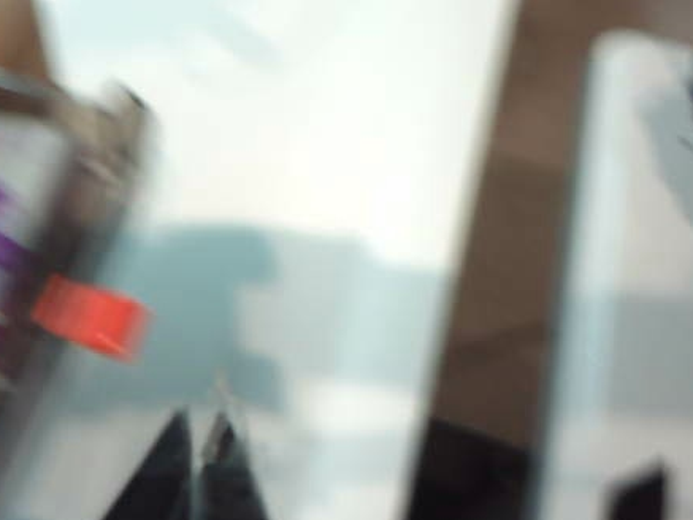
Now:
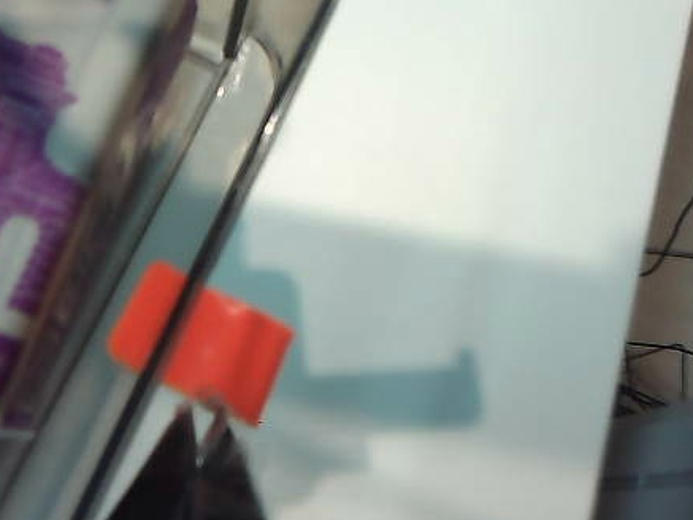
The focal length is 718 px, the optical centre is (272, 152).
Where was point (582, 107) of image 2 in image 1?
[388, 195]
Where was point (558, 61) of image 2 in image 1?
[370, 164]
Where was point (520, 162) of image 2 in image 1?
[344, 239]
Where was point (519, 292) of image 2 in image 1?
[347, 332]
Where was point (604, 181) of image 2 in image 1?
[407, 246]
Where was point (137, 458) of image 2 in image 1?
[68, 479]
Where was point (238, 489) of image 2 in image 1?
on the gripper
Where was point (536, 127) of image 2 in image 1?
[355, 213]
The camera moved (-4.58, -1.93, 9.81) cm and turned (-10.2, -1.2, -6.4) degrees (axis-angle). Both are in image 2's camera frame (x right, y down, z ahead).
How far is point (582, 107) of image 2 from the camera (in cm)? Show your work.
Match in image 1: (388, 195)
Lens distortion: small
With the camera's turn undone = (388, 195) rotated by (10.2, 1.2, 6.4) degrees = (406, 81)
Disparity in x = 406 - 582 = -176 px
Pixels from centre = 406 - 272 = 134 px
Depth = (focal length × move right - pixels from centre × move ahead) / disparity = (718 × (-4.58) - 134 × 9.81) / (-176) = (-3288.44 - 1314.54) / (-176) = -4602.98 / (-176) = 26.2 cm
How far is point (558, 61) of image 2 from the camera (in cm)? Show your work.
Match in image 1: (370, 164)
Lens distortion: small
With the camera's turn undone = (370, 164) rotated by (10.2, 1.2, 6.4) degrees = (392, 47)
Disparity in x = 392 - 558 = -166 px
Pixels from centre = 392 - 272 = 120 px
Depth = (focal length × move right - pixels from centre × move ahead) / disparity = (718 × (-4.58) - 120 × 9.81) / (-166) = (-3288.44 - 1177.2) / (-166) = -4465.64 / (-166) = 26.9 cm
